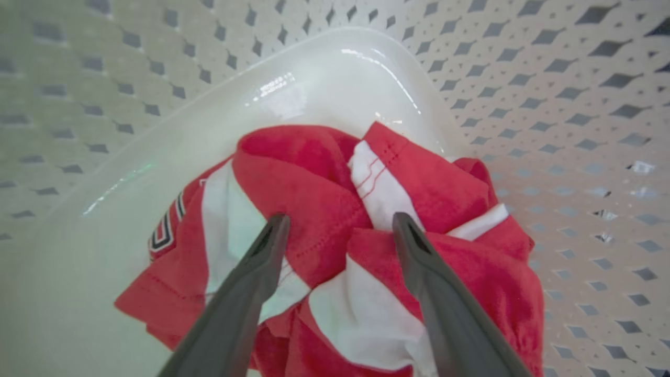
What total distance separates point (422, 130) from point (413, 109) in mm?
15

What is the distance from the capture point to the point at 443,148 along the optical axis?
16.5cm

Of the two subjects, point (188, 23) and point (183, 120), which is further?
point (183, 120)

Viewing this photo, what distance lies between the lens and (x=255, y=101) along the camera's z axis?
14.1 centimetres

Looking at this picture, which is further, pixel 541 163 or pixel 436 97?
pixel 436 97

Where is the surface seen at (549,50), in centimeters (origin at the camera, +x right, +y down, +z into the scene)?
(8.2, -5.7, 9.3)

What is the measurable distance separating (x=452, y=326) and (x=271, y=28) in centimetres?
13.5

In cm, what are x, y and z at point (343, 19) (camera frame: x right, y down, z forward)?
(0.5, -9.4, 13.0)

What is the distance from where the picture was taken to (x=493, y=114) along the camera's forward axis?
0.422 ft

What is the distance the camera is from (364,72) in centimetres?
15.6

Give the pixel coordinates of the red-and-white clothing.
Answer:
(324,172)

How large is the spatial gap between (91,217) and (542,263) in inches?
9.48

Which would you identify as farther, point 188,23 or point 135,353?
point 135,353

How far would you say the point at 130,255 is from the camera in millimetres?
129

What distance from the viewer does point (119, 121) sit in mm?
102

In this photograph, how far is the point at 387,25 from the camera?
129 millimetres

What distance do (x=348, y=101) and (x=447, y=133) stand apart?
0.07 metres

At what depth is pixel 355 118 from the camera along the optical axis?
161mm
